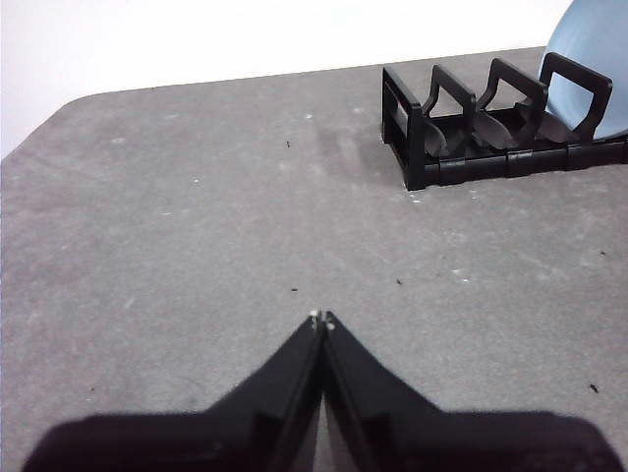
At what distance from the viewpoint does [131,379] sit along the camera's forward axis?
26.5 cm

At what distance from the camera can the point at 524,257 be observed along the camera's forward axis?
1.050ft

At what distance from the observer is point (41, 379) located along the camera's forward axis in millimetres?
271

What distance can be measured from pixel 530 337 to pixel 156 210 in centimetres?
32.3

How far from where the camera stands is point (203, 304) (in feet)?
1.017

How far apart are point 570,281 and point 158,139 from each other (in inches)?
18.45

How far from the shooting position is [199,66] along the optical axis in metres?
0.727

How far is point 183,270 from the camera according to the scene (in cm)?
34.1

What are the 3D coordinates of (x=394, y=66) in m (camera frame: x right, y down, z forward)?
(0.131, -0.276, 0.726)

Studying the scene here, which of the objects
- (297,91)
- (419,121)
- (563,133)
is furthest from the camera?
(297,91)

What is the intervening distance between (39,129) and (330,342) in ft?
2.160

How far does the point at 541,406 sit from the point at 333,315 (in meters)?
0.126

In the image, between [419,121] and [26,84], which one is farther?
[26,84]

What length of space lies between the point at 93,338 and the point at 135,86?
0.558 metres

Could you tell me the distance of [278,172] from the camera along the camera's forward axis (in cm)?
45.7

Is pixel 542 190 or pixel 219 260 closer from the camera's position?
pixel 219 260

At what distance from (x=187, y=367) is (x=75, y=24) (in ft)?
2.082

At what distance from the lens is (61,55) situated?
0.698 meters

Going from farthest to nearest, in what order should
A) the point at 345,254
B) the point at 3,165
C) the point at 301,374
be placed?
the point at 3,165, the point at 345,254, the point at 301,374

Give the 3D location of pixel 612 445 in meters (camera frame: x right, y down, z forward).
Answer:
(0.141, 0.099, 0.207)

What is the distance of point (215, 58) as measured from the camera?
72.2cm

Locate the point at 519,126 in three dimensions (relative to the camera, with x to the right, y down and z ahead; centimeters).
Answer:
(21.7, -11.6, 47.1)
